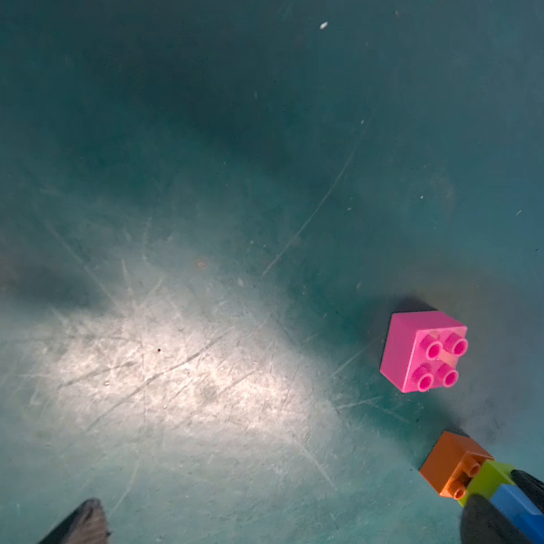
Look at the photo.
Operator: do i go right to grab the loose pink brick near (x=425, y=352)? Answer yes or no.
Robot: yes
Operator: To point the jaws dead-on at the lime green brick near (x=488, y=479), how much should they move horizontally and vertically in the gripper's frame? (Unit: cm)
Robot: right by 11.9, down by 10.9
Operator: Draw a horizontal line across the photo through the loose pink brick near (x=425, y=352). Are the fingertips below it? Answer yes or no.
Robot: yes
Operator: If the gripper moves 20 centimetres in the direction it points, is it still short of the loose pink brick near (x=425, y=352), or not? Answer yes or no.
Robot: no
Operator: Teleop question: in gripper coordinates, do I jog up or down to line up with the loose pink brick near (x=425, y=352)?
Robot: down
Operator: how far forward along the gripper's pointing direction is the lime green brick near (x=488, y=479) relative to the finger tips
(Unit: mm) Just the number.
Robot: 84
